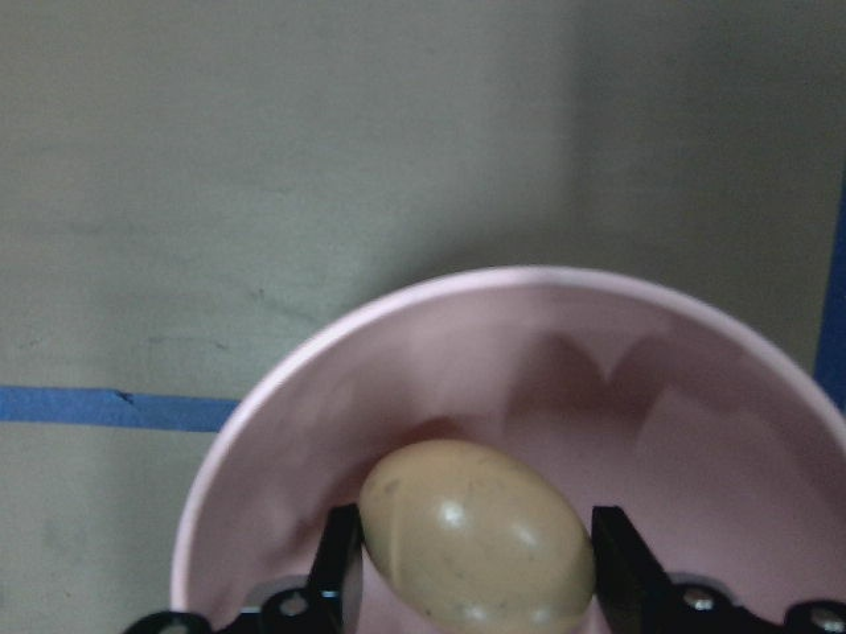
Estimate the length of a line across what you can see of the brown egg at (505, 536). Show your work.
True span ≈ 5.0 cm
Edge pixels: (365, 536), (587, 536)
Span in pixels = 587 - 365 = 222 px
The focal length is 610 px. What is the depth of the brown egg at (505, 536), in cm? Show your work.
Depth = focal length · true span / span in pixels = 610 · 5.0 / 222 = 13.7 cm
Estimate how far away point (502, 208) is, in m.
0.157
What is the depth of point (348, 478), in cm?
15.8
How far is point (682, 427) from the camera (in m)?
0.142
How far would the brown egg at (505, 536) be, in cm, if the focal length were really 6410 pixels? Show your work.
Depth = focal length · true span / span in pixels = 6410 · 5.0 / 222 = 144.4 cm
